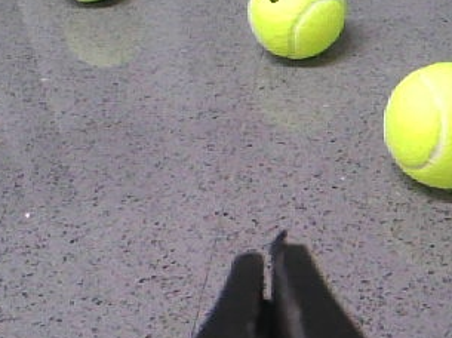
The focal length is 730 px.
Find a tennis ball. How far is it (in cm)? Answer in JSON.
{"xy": [449, 122], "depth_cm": 35.8}
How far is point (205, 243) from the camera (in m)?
0.373
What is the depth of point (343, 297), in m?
0.338
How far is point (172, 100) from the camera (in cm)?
48.7
